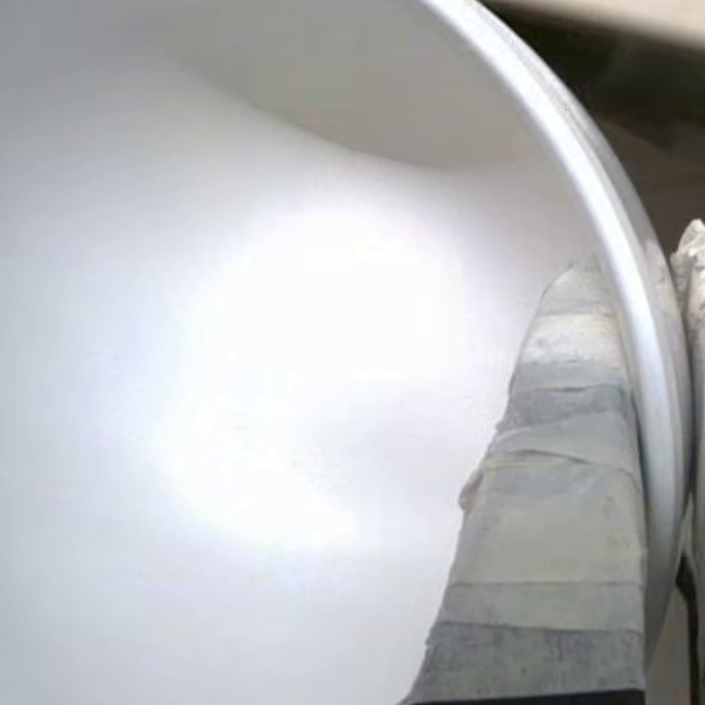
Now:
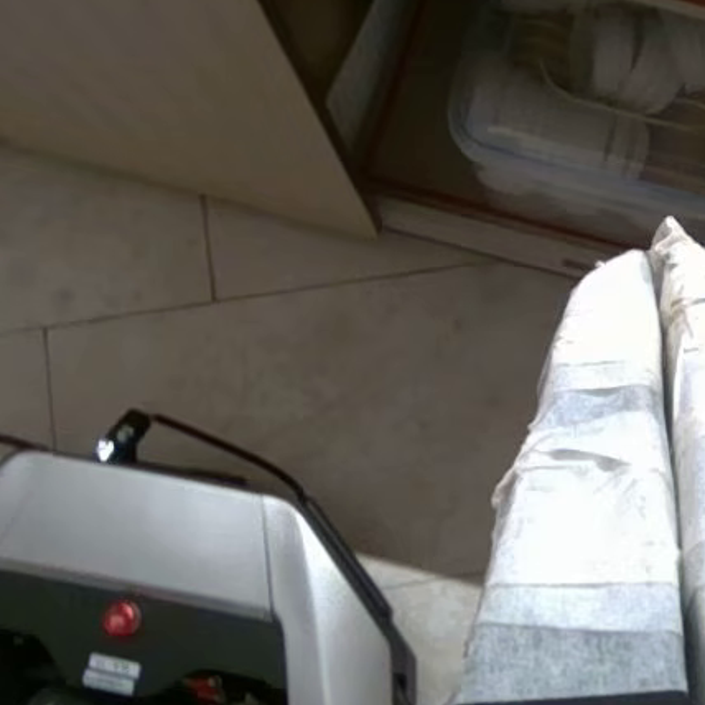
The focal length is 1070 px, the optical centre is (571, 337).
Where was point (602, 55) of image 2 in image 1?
out of view
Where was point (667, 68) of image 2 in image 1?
out of view
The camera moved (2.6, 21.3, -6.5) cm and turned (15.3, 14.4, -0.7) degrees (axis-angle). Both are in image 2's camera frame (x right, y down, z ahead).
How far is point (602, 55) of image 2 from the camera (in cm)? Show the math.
In image 1: out of view, so can't triangulate
Depth by eye ≈ 93.0 cm
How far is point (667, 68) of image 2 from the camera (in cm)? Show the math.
In image 1: out of view, so can't triangulate
Depth by eye ≈ 93.6 cm
